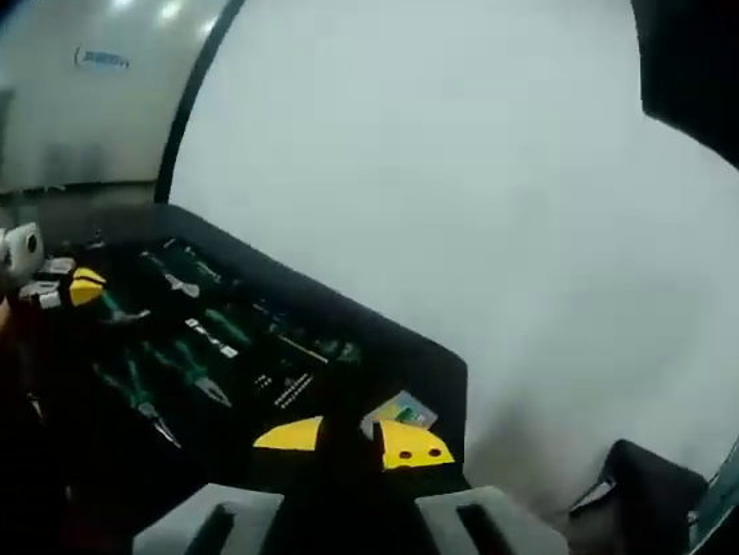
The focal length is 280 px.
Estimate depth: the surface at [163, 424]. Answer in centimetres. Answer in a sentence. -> Seen from the camera, the surface at [163, 424] lies at a depth of 19.8 centimetres.
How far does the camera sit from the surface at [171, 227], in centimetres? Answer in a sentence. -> The surface at [171, 227] is at a depth of 67.2 centimetres.
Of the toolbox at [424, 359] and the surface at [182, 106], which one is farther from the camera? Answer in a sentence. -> Comparing the toolbox at [424, 359] and the surface at [182, 106], the more distant object is the surface at [182, 106].
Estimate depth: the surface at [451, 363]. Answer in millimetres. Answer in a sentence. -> The surface at [451, 363] lies at roughly 601 millimetres from the camera.
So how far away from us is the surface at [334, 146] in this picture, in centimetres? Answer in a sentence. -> The z-distance from the camera to the surface at [334, 146] is 66.9 centimetres.
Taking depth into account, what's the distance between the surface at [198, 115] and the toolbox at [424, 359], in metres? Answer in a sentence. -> The real-world distance between the surface at [198, 115] and the toolbox at [424, 359] is approximately 1.133 metres.
